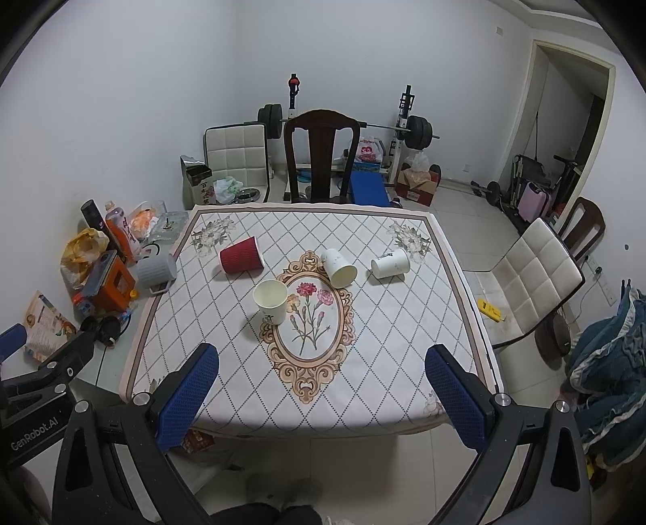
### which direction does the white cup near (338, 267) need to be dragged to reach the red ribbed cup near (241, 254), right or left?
left

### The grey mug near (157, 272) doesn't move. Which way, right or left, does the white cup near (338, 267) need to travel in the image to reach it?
left

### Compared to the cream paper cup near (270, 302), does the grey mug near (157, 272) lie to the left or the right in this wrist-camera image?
left

